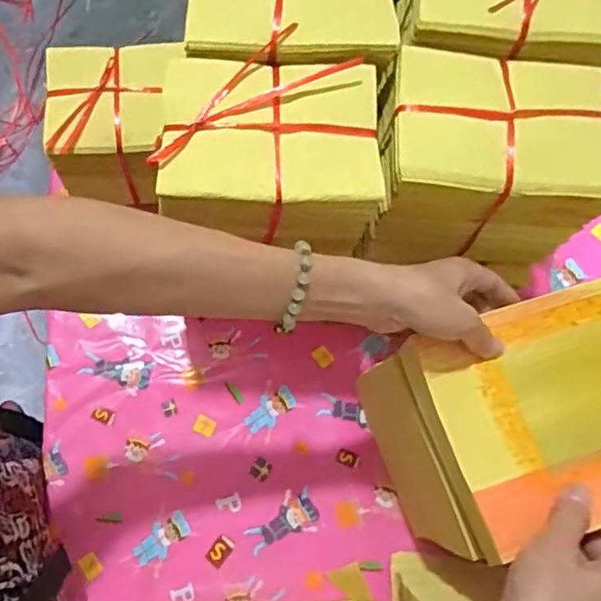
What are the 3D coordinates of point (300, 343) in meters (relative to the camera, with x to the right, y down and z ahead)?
(-0.002, 0.046, 0.677)

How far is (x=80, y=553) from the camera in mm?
584

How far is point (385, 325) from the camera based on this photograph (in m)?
0.43

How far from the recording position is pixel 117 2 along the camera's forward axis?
158.3 cm

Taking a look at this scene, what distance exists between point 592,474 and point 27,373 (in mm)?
1211

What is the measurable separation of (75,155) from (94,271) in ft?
0.91

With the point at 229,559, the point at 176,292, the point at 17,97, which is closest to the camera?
the point at 176,292

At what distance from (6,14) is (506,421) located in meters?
1.69

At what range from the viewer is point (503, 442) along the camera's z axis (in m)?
0.47

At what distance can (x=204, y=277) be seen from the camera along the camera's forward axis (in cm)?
36.4

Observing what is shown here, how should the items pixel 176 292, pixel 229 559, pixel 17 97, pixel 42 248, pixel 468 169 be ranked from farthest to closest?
pixel 17 97 > pixel 229 559 > pixel 468 169 > pixel 176 292 > pixel 42 248

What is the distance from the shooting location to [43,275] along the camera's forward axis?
0.32 meters

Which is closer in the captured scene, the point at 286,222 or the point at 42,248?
the point at 42,248

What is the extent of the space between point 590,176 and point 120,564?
20.87 inches

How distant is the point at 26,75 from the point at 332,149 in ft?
4.50

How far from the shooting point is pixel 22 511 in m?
0.48

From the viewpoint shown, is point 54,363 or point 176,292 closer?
point 176,292

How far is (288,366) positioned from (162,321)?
0.15 meters

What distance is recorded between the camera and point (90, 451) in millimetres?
613

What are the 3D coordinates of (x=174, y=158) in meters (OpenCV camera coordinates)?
(-0.092, -0.103, 0.430)

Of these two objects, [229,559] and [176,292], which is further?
[229,559]

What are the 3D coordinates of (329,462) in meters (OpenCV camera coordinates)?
(0.027, 0.166, 0.647)

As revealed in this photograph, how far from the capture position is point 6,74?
5.383ft
